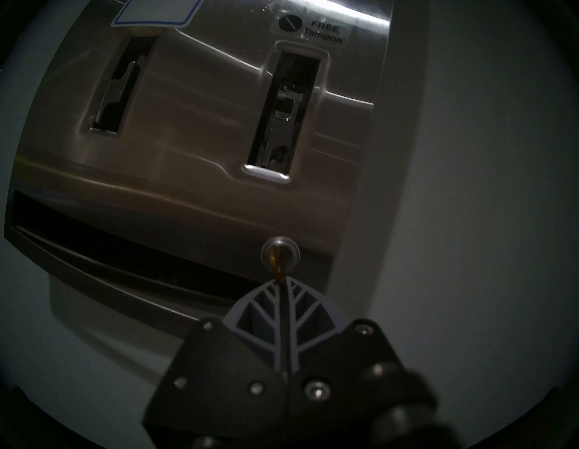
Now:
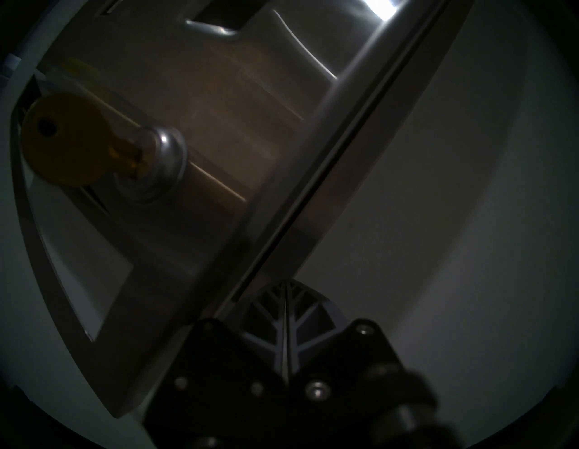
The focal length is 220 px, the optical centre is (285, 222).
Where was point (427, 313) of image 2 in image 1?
[407, 259]
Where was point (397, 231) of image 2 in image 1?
[371, 214]
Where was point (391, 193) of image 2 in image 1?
[359, 190]
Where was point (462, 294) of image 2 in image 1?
[426, 238]
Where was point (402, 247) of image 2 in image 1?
[377, 223]
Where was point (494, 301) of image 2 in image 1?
[450, 234]
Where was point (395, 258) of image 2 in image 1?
[375, 232]
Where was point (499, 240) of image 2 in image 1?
[440, 193]
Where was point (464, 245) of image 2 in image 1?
[416, 206]
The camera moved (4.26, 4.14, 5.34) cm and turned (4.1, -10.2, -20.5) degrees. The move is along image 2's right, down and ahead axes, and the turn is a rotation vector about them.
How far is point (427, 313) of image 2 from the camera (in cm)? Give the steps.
Match in image 1: (407, 259)
Lens distortion: too large to triangulate
Depth ≈ 16.2 cm
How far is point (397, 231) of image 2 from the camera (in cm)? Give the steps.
Match in image 1: (371, 214)
Lens distortion: small
Without the rotation = (371, 214) rotated by (-4.1, 10.2, 20.5) degrees = (414, 270)
Disparity in y = 270 − 231 = 39 px
Pixels from centre = 270 − 222 = 48 px
Depth = (focal length × move down − pixels from centre × move ahead) / disparity = (220 × 4.14 − 48 × 5.34) / 39 = (910.8 − 256.32) / 39 = 654.48 / 39 = 16.8 cm
